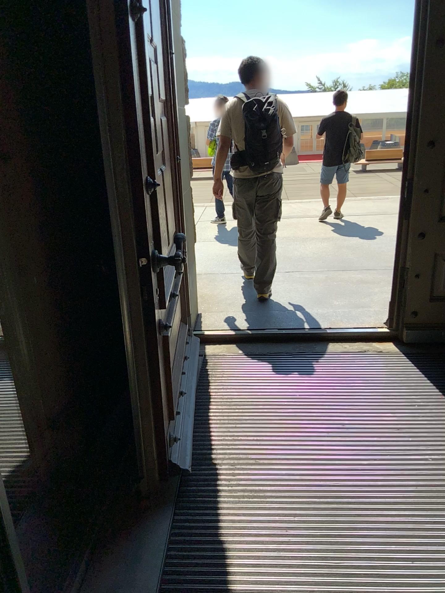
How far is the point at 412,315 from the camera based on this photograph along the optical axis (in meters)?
3.18

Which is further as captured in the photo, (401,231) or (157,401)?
(401,231)

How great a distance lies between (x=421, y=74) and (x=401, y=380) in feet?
5.53

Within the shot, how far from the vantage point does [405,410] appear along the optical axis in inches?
96.6

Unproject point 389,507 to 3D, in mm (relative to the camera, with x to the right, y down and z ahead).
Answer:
(634, 821, 1856)

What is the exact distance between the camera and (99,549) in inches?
68.3

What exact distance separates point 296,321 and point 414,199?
1100 mm

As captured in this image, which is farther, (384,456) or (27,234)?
(384,456)

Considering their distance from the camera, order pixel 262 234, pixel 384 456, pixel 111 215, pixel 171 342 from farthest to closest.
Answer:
pixel 262 234
pixel 384 456
pixel 171 342
pixel 111 215

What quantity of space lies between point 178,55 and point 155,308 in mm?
905

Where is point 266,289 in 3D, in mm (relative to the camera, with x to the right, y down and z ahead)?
(360, -3, 3938)

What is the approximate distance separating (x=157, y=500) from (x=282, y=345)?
1468 millimetres

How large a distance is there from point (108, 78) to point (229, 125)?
2.38 metres

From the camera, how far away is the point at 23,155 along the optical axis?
186 centimetres

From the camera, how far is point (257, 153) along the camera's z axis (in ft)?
12.0

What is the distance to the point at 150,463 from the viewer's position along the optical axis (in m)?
1.88

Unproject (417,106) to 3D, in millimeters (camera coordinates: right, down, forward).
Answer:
(1092, -1024, 2744)

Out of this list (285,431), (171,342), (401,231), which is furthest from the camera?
(401,231)

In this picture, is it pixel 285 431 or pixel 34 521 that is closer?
pixel 34 521

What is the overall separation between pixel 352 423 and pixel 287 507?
635 millimetres

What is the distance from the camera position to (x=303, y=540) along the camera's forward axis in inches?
68.2

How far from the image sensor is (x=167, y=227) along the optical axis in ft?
5.97

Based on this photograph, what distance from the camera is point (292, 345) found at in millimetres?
3150
